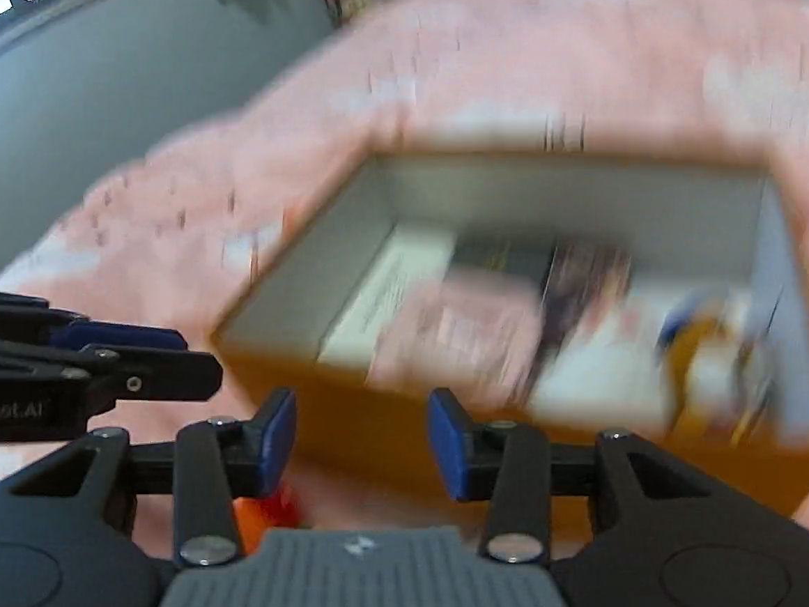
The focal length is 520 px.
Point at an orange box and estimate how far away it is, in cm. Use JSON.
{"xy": [699, 216], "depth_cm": 29.7}
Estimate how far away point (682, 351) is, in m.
0.23
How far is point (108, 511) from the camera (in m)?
0.06
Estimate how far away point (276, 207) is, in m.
0.56
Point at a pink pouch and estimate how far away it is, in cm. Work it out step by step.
Location: (467, 332)
Endpoints: (393, 320), (536, 349)
Size in the image = √((536 − 393)² + (349 − 320)²) = 146 px
True size ≈ 9.0 cm
Depth = focal length × true size ÷ size in the image = 520 × 9.0 ÷ 146 = 32.1 cm
